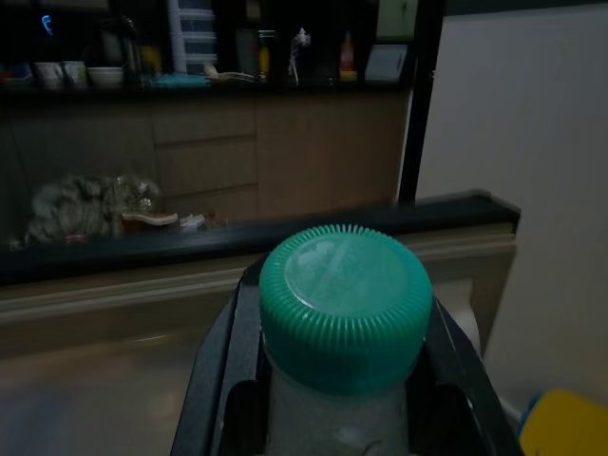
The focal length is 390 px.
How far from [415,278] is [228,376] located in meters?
0.04

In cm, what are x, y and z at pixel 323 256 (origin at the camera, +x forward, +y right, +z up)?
(7.0, 0.3, -0.5)

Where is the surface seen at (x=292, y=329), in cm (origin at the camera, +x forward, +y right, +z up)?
(6.1, -0.2, -1.6)

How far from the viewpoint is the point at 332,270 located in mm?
67

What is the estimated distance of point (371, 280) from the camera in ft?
0.22

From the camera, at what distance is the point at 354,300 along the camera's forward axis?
0.206ft

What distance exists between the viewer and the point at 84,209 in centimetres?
130.5

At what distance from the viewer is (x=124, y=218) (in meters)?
1.26

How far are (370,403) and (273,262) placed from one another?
3.0 cm

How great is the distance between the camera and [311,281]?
0.215ft

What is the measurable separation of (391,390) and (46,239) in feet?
4.74

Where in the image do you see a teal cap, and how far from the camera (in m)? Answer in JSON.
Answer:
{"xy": [345, 305], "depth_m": 0.062}

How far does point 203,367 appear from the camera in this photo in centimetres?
6.9

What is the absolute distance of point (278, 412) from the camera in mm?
72
